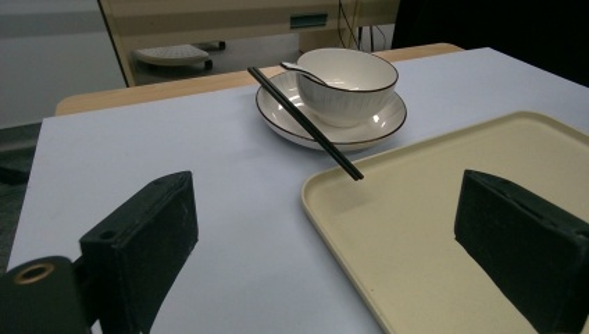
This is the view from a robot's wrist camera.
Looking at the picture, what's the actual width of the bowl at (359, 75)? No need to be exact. about 100 mm
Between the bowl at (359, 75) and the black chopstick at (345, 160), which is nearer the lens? the black chopstick
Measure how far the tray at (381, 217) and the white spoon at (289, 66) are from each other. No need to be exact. about 167 mm
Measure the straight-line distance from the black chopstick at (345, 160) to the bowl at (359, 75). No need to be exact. about 155 mm
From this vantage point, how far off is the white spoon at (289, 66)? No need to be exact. about 293 mm
